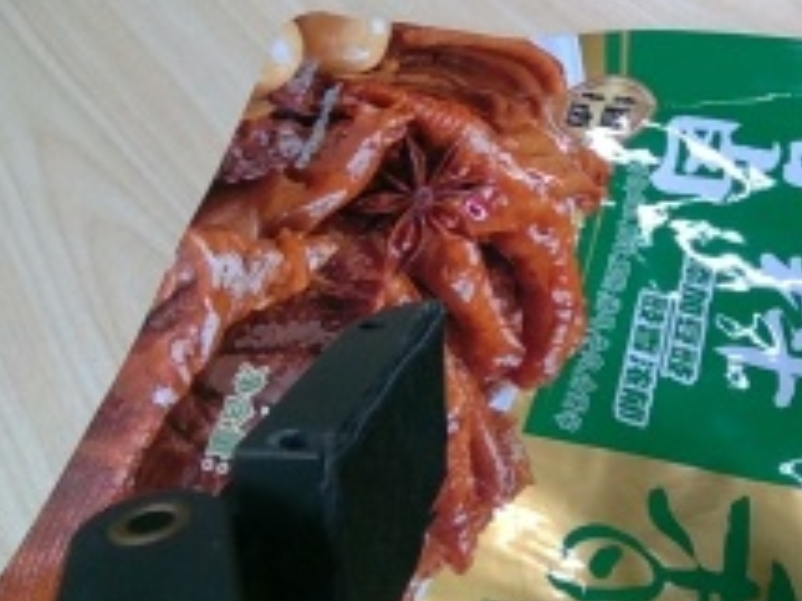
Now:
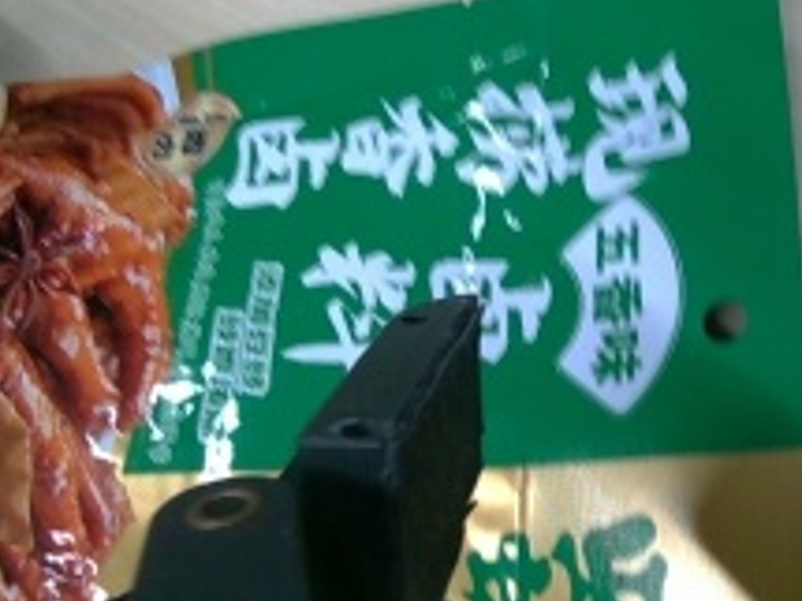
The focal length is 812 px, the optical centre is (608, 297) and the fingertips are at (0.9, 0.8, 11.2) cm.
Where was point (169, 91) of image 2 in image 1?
[573, 65]
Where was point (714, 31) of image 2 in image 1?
out of view
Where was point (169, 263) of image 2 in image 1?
[581, 230]
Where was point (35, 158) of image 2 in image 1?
[430, 98]
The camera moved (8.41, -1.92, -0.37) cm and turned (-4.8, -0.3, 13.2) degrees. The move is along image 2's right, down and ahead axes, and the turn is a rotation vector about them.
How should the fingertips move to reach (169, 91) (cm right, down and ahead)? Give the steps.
Match in image 1: (573, 65)
Lens distortion: small
With the camera's turn undone = (573, 65) rotated by (4.8, 0.3, -13.2) degrees = (515, 4)
Parallax in x = 515 - 169 = 346 px
Pixels from centre = 515 - 608 = -93 px
Depth = (focal length × move right - pixels from centre × move ahead) / parallax = (812 × 8.41 - (-93) × (-0.37)) / 346 = (6828.92 - 34.41) / 346 = 6794.51 / 346 = 19.6 cm
Right of the camera = (x - centre x) × depth / focal length = (169 - 608) × 19.6 / 812 = -10.6 cm
Down from the camera = (y - centre y) × depth / focal length = (91 - 297) × 19.6 / 812 = -5.0 cm
From the fingertips = (right, down, depth) - fingertips = (-10.6, -5.0, 19.6) - (0.9, 0.8, 11.2) = (-11.5, -5.8, 8.4) cm
If I closed now, would that point be between the fingertips? no
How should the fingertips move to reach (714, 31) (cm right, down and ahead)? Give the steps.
Match in image 1: out of view, so can't triangulate
Estimated depth ≈ 16.0 cm
Right of the camera = (x - centre x) × depth / focal length = (714 - 608) × 16.0 / 812 = 2.1 cm
Down from the camera = (y - centre y) × depth / focal length = (31 - 297) × 16.0 / 812 = -5.2 cm
From the fingertips = (right, down, depth) - fingertips = (2.1, -5.2, 16.0) - (0.9, 0.8, 11.2) = (1.2, -6.0, 4.8) cm
If I closed now, would that point be between the fingertips? no
